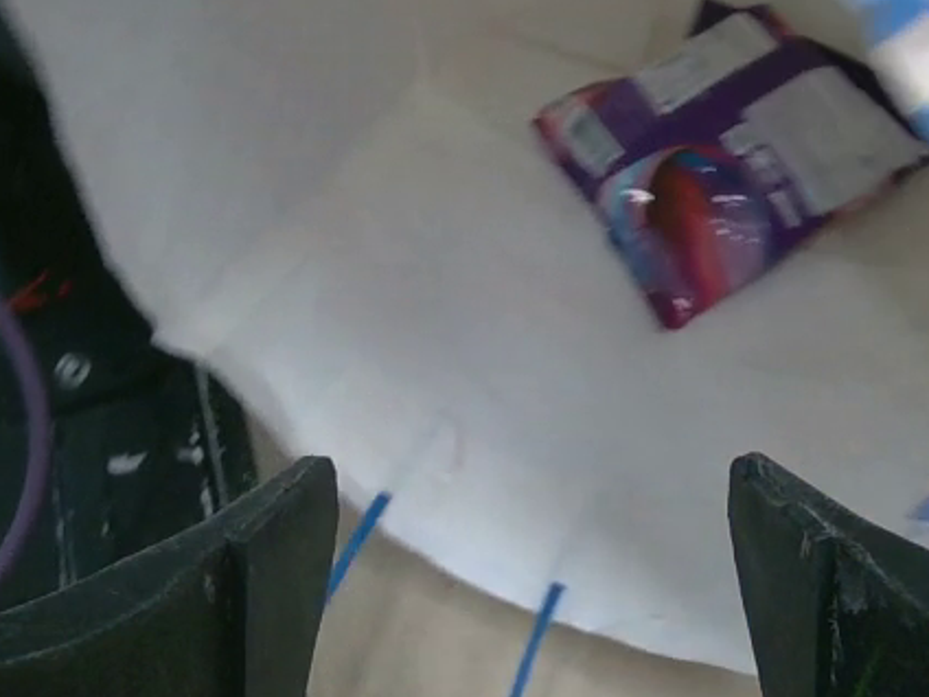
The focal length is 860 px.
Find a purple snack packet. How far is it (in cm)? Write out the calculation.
Location: (710, 158)
Edges: (605, 223), (851, 59)
Apparent size = √((851 - 605)² + (223 - 59)²) = 296 px
Real size ≈ 13.5 cm
Depth = focal length × real size / apparent size = 860 × 13.5 / 296 = 39.2 cm
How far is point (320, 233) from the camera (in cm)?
41.8
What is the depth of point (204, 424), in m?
0.374
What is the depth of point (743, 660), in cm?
31.0
